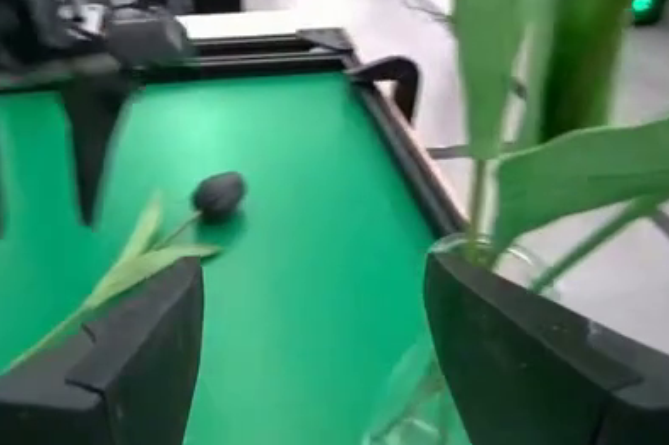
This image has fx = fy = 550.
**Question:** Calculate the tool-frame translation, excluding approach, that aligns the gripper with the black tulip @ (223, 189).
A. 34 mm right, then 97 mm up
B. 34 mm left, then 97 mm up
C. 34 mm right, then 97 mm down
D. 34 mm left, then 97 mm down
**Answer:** D. 34 mm left, then 97 mm down

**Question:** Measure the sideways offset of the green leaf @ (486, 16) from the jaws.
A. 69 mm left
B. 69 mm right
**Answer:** B. 69 mm right

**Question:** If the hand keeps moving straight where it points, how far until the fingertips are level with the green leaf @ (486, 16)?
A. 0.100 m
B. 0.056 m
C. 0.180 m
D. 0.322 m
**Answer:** A. 0.100 m

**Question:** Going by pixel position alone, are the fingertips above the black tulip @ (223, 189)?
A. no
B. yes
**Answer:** A. no

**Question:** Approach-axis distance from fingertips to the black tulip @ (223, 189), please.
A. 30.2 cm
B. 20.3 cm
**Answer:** A. 30.2 cm

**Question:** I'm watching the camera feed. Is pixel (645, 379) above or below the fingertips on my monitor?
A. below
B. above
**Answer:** A. below

